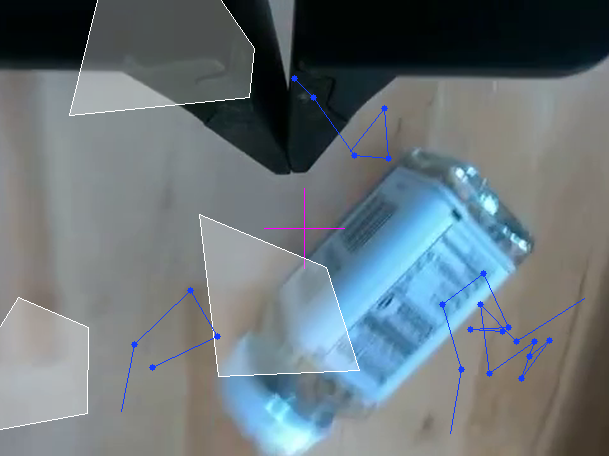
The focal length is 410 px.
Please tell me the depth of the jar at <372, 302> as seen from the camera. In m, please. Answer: 0.120
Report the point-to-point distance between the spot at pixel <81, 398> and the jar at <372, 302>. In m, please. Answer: 0.130
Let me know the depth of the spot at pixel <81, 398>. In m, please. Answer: 0.172
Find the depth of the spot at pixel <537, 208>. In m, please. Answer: 0.169
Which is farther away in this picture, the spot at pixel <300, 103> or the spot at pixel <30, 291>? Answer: spot at pixel <30, 291>
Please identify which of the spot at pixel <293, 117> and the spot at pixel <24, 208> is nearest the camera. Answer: spot at pixel <293, 117>
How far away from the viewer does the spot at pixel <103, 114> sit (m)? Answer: 0.141
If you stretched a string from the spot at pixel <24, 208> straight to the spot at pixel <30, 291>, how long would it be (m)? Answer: 0.032
